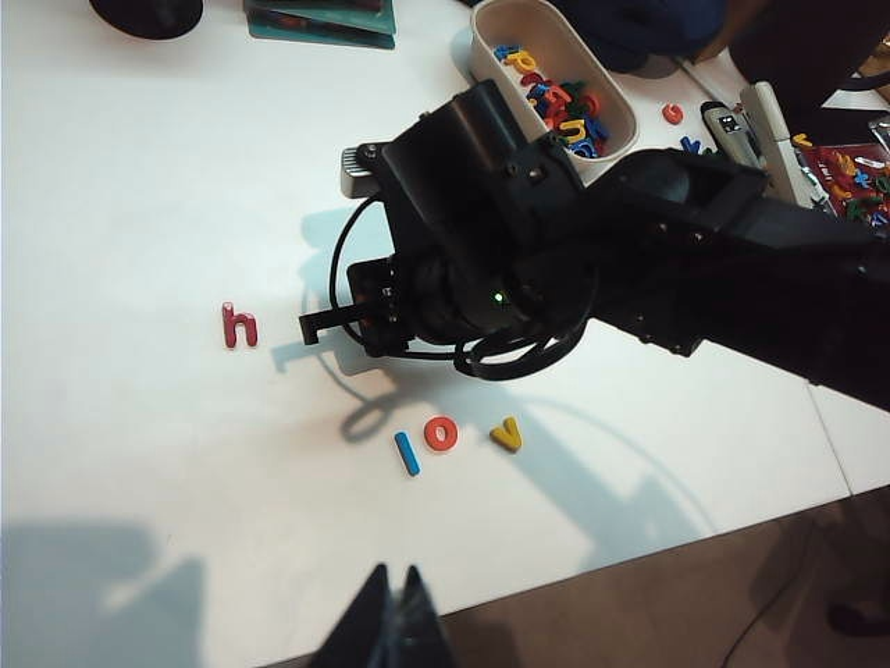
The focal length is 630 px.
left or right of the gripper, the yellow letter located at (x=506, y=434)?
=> Right.
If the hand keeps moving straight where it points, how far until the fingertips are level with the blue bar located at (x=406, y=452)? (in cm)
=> 28.1 cm.
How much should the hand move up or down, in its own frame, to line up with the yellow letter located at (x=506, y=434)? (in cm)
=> 21.6 cm down.
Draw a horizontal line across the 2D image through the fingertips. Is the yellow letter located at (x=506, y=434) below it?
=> No.
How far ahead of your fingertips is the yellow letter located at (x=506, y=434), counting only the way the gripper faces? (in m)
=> 0.315 m.
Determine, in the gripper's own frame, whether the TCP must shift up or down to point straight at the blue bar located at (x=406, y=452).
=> Down.
